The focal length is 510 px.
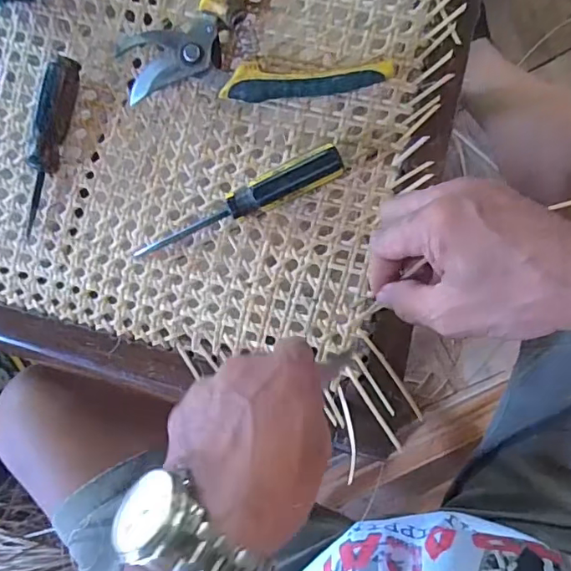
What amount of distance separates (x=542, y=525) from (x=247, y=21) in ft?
1.444

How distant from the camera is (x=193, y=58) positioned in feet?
1.220

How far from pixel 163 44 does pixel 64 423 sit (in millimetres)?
339

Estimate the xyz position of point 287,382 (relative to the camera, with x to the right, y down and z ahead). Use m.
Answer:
(0.001, 0.050, 0.259)

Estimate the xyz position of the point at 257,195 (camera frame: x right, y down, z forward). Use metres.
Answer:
(-0.019, -0.062, 0.359)

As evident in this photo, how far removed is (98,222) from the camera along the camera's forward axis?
1.304ft

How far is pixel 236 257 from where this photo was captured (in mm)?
381

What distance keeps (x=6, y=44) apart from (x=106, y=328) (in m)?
0.227

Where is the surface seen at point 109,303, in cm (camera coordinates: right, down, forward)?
(-13.3, 1.5, 39.4)

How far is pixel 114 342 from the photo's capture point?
393 mm

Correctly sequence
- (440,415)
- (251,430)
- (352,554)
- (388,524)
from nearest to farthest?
(251,430)
(352,554)
(388,524)
(440,415)

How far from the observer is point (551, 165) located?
0.495 meters

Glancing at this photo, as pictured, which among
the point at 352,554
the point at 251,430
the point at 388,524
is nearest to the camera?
the point at 251,430

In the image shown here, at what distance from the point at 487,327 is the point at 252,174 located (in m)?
0.205

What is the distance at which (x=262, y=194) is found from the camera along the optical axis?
35.8 cm

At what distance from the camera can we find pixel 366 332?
1.199 ft

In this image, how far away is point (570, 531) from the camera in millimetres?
366

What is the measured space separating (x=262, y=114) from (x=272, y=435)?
0.795 feet

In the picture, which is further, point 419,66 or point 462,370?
point 462,370

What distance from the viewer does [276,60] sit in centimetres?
37.7

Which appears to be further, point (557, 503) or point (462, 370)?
point (462, 370)

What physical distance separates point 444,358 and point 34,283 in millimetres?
588
